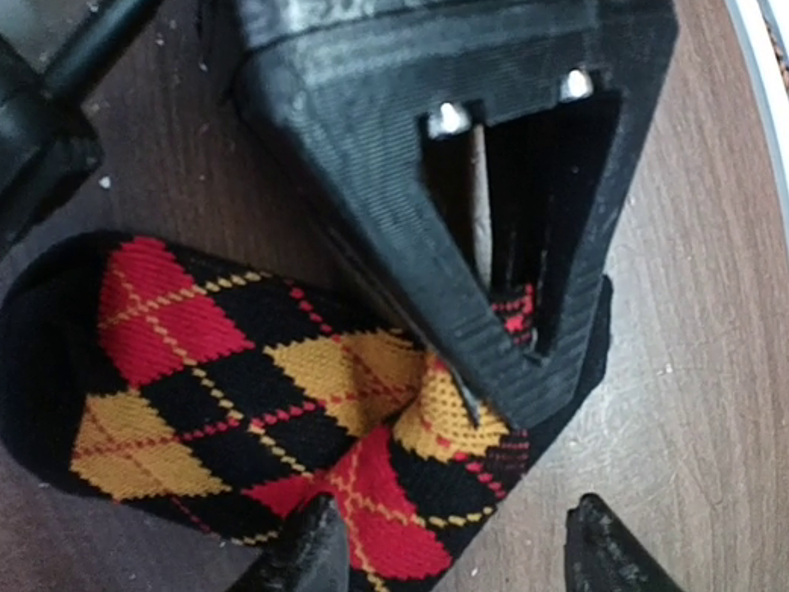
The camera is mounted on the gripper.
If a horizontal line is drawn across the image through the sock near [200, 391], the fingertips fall below it.
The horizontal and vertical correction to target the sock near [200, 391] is 0.062 meters left and 0.011 meters up.
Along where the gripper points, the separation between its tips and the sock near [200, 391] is 0.024 meters.
